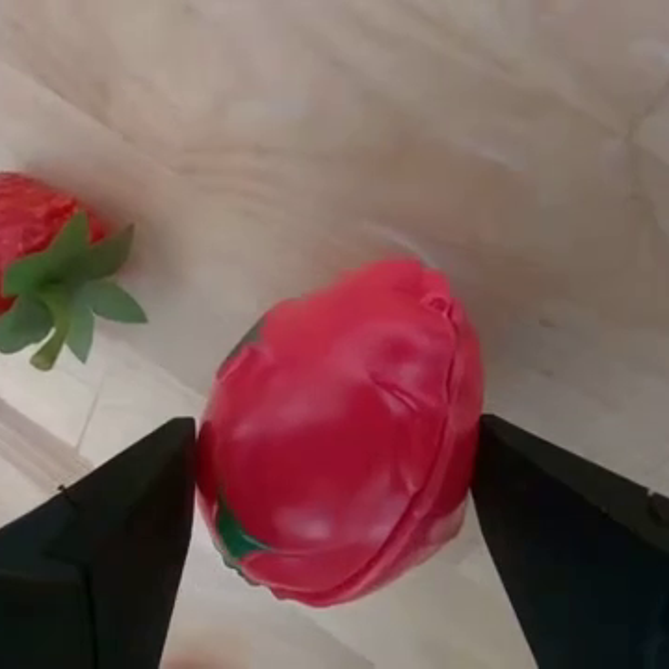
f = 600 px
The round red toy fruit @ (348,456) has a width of 5 centimeters.
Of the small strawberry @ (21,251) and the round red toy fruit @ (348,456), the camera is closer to the round red toy fruit.
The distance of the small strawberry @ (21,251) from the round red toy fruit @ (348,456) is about 7 centimeters.
